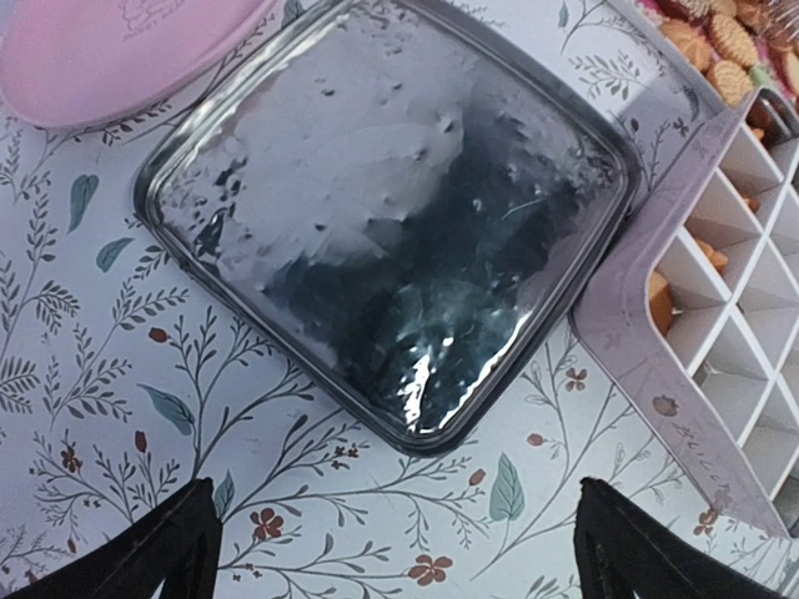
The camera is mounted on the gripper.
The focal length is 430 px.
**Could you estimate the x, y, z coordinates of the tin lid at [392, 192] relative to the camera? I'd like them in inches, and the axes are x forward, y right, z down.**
7.1, -0.1, -1.7

